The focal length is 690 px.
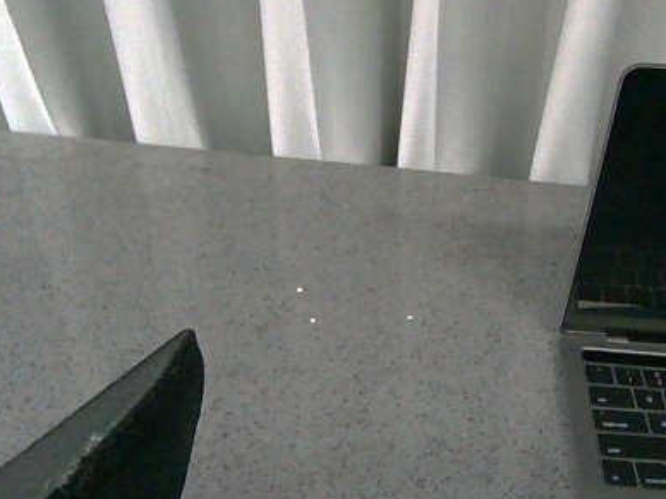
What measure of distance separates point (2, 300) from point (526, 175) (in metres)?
0.477

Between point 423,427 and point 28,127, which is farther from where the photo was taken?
point 28,127

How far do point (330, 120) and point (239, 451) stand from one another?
34.6 centimetres

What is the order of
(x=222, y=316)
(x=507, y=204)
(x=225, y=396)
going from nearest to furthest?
(x=225, y=396) < (x=222, y=316) < (x=507, y=204)

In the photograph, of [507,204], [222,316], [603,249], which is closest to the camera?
[603,249]

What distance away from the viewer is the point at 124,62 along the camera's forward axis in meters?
0.668

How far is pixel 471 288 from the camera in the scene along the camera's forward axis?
513 millimetres

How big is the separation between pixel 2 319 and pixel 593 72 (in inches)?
19.45

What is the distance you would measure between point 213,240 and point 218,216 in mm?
36

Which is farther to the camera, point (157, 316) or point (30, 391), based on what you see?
point (157, 316)

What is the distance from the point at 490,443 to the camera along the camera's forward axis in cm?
39.8

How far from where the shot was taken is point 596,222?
0.387 metres

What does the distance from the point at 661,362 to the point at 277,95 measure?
0.409 m

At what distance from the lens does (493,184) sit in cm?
64.1

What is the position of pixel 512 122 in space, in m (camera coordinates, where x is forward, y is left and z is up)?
(0.647, -0.175, 0.124)

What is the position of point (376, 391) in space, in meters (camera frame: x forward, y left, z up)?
(0.434, -0.028, -0.089)

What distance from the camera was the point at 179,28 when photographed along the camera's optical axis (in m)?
0.638

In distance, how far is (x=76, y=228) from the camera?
59.6 cm

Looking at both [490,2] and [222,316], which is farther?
[490,2]

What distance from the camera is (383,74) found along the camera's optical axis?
642mm

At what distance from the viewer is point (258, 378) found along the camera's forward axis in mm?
448

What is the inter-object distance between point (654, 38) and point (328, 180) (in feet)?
1.060

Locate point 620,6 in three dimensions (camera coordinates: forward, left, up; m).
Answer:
(0.529, -0.236, 0.201)
